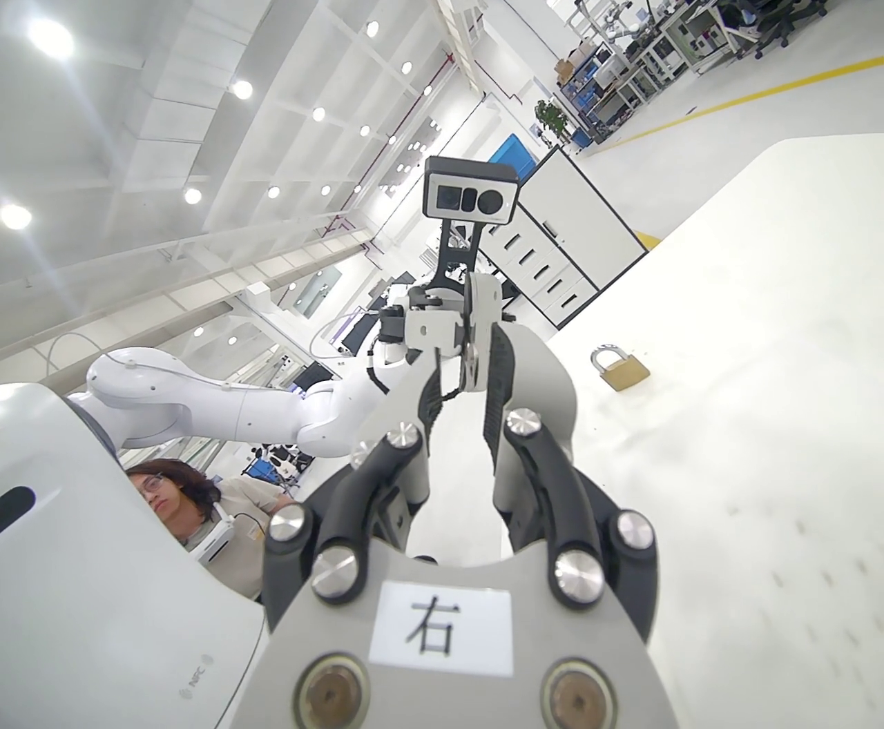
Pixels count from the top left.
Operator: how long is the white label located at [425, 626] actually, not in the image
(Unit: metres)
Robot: That's around 0.021 m.
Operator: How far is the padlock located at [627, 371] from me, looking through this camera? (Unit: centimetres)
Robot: 35.9 cm, roughly.
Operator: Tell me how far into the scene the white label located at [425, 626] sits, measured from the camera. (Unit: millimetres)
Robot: 49 mm from the camera.
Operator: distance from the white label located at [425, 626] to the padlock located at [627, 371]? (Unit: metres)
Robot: My estimate is 0.371 m.
